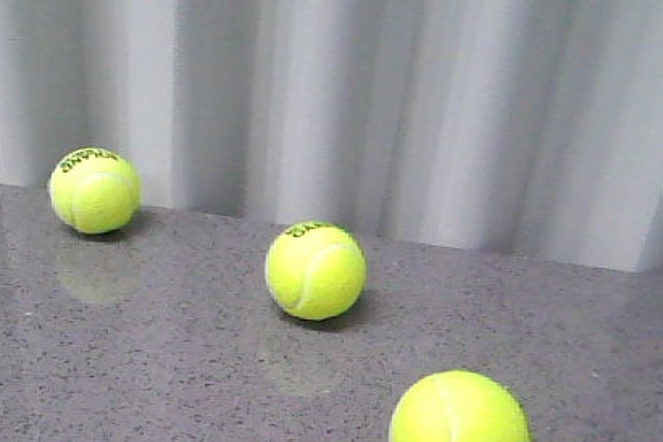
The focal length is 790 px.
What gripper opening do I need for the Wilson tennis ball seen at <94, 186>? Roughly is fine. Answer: 68 mm
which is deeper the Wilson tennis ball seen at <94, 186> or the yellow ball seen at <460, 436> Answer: the Wilson tennis ball
